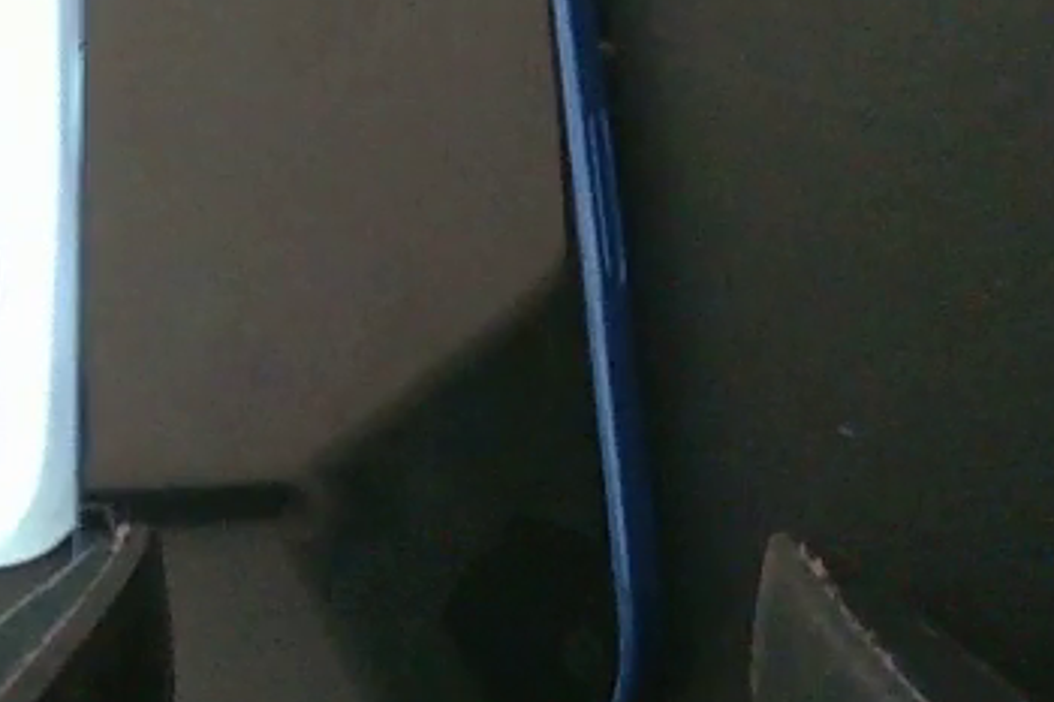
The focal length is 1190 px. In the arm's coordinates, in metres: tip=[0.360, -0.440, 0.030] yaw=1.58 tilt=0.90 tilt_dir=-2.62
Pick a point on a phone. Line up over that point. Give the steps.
Phone: pixel (362, 357)
Going straight down, the gripper lands at: (522, 608)
Gap right in the image ≈ -0.019 m
Gap up in the image ≈ 0.024 m
Image right, in the arm's axes = (cos(yaw), sin(yaw)) = (cos(1.58), sin(1.58)) = (-0.009, 1.000)
Image up, in the arm's axes = (-sin(yaw), cos(yaw)) = (-1.000, -0.009)
Move = gap right × image right + gap up × image up = -0.019 × (-0.009, 1.000) + 0.024 × (-1.000, -0.009) = (-0.024, -0.019) m
Goal = tip + move = (0.360, -0.440) + (-0.024, -0.019) = (0.336, -0.459) m
Length of the move = √((-0.024)² + (-0.019)²) = 0.031 m
Already lined up (within 0.02 m)? 0.031 ≥ 0.02, so no
